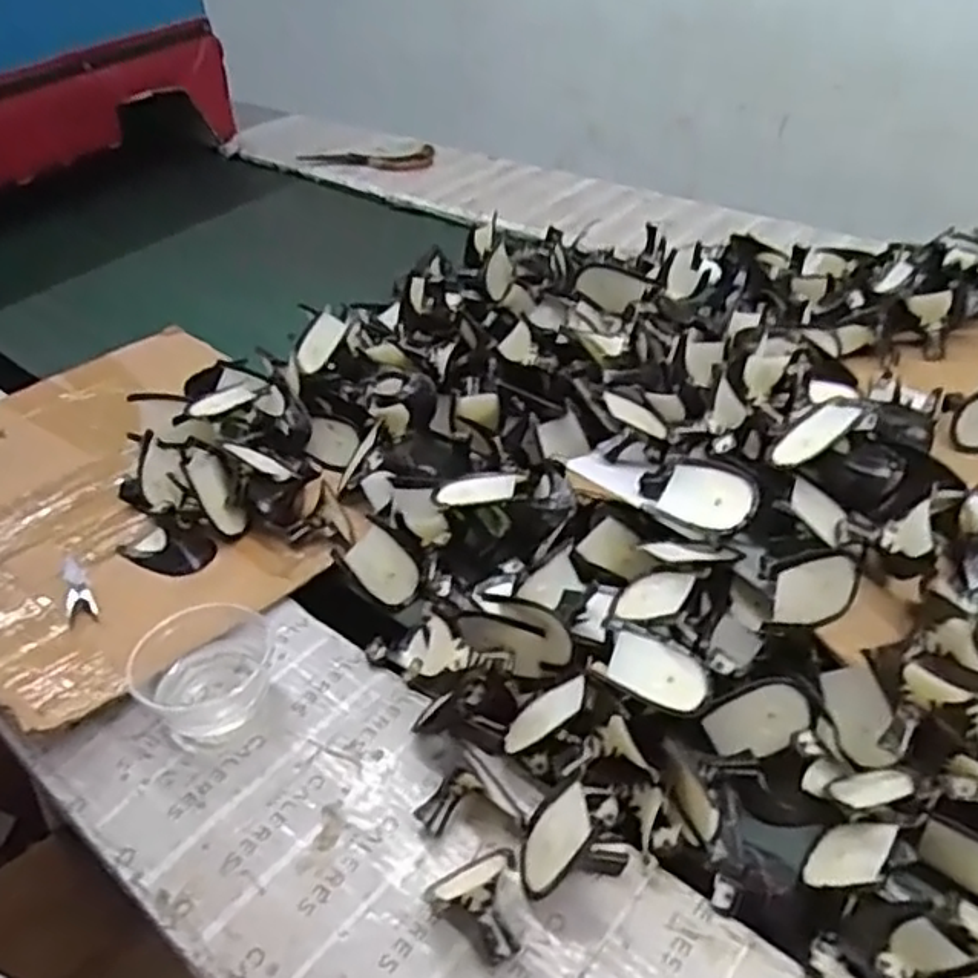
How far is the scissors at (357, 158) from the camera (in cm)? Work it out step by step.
Edge pixels: (299, 161), (434, 149)
Actual size parallel to the image plane ≈ 21.0 cm
Size in the image = √((434 − 299)² + (161 − 149)²) = 136 px
Focal length ≈ 870 px
Depth = focal length × actual size / size in the image = 870 × 21.0 / 136 = 134.3 cm
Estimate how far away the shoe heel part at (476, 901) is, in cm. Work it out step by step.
Edge pixels: (498, 847), (498, 964)
Actual size parallel to the image plane ≈ 6.2 cm
Size in the image = 964 − 847 = 117 px
Depth = focal length × actual size / size in the image = 870 × 6.2 / 117 = 46.1 cm
